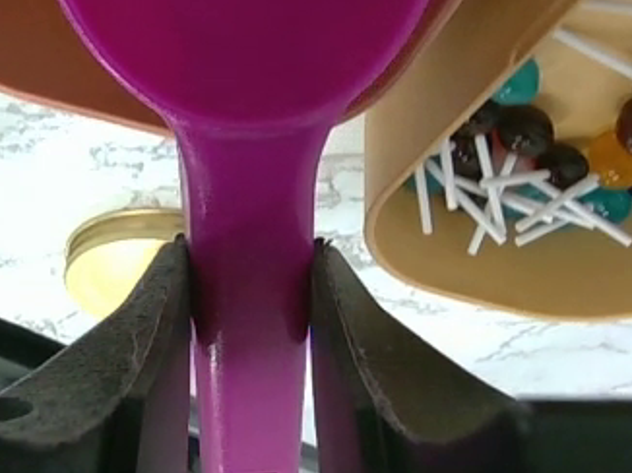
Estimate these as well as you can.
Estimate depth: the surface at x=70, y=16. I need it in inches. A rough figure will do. Roughly 4 in.
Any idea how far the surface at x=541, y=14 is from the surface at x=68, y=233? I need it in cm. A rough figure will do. It comes to 20 cm.
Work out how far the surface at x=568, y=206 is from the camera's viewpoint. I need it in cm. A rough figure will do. The surface at x=568, y=206 sits about 21 cm away.
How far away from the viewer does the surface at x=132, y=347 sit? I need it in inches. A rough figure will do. About 4 in from the camera.
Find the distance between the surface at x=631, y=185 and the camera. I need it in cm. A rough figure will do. Its depth is about 21 cm.
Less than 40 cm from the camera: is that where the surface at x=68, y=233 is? yes
